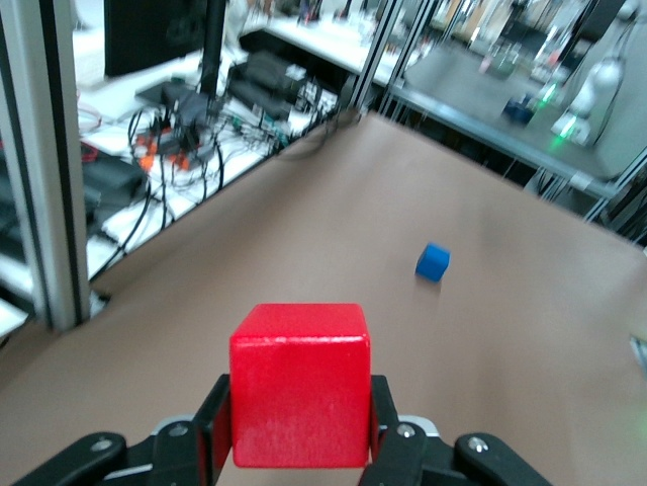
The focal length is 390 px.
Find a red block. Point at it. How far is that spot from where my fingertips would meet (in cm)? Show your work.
Where the fingertips would meet: at (302, 395), depth ≈ 16.4 cm
Red block: at (299, 384), depth ≈ 13.6 cm
Forward = object depth − fingertip depth = 13.6 − 16.4 = -2.8 cm
Right of the fingertips ≈ 0.1 cm
Down from the fingertips ≈ -1.5 cm
Straight-line distance = √(forward² + right² + down²) = √((-2.8)² + 0.1² + (-1.5)²) = 3.2 cm
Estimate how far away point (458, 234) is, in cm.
99.3
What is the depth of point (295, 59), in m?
2.184
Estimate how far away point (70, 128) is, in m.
0.317
